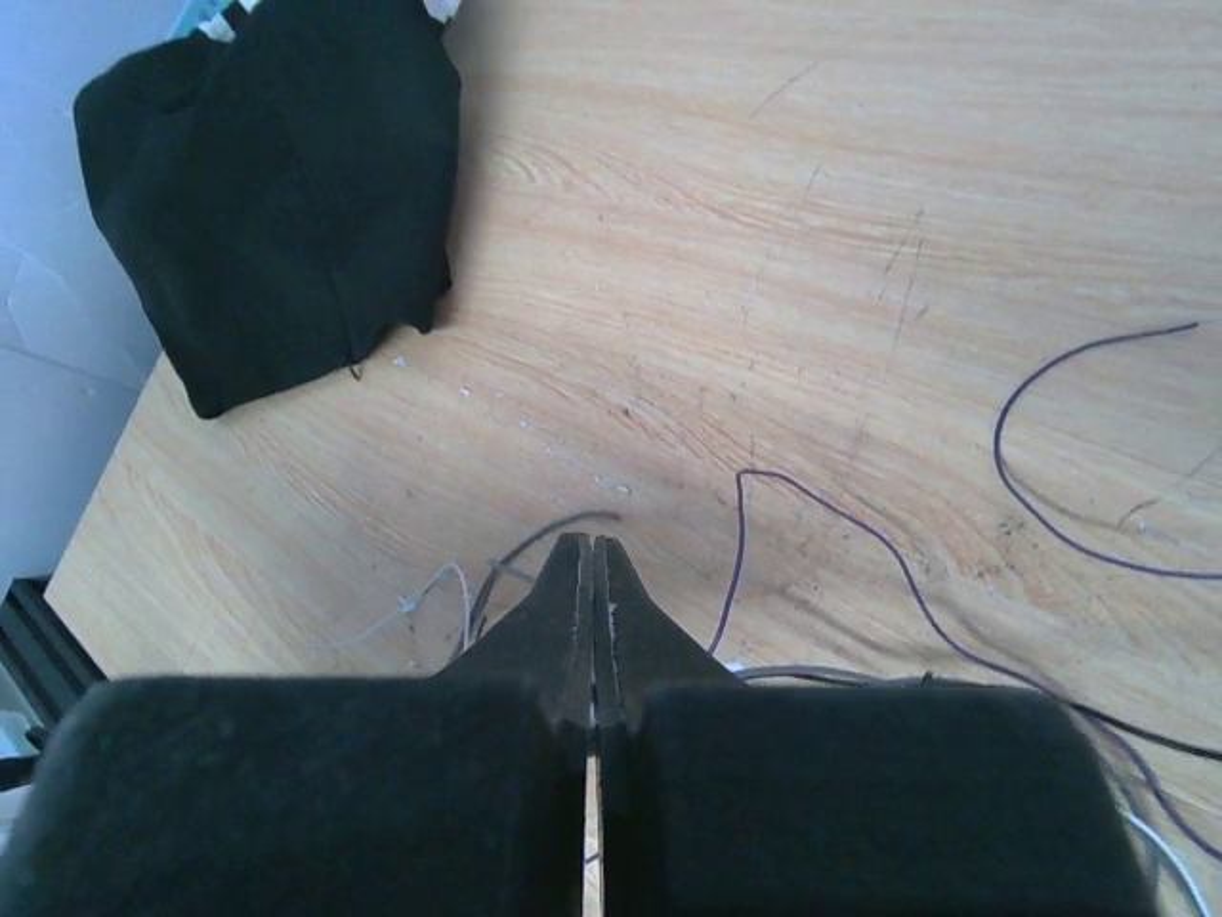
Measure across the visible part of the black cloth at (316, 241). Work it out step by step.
True size ≈ 21.4 cm
Endpoints: (234, 40), (364, 356)
Apparent size = √((364 − 234)² + (356 − 40)²) = 342 px
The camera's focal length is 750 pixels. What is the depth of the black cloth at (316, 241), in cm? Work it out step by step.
Distance from the camera = focal length × true size / apparent size = 750 × 21.4 / 342 = 46.9 cm
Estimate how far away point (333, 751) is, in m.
0.032
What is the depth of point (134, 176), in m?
0.488
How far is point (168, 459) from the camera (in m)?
0.609
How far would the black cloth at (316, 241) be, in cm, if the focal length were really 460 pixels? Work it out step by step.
Distance from the camera = focal length × true size / apparent size = 460 × 21.4 / 342 = 28.8 cm
